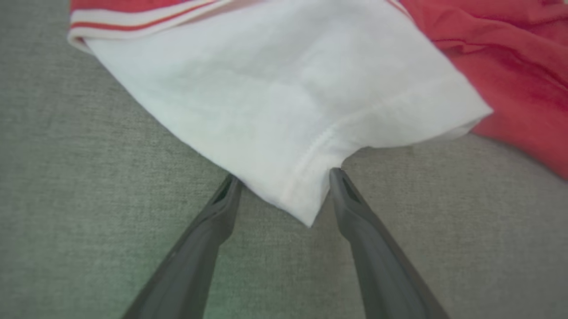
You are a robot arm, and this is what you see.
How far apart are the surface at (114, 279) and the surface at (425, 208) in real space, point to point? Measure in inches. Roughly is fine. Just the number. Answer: 6
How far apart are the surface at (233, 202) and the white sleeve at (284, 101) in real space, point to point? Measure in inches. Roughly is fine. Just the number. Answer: 2
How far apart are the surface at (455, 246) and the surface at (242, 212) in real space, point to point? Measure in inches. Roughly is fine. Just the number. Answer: 5
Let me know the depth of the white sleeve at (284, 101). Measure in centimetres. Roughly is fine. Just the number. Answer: 10
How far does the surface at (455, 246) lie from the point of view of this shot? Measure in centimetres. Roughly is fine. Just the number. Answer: 12
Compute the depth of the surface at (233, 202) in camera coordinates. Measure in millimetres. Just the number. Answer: 91
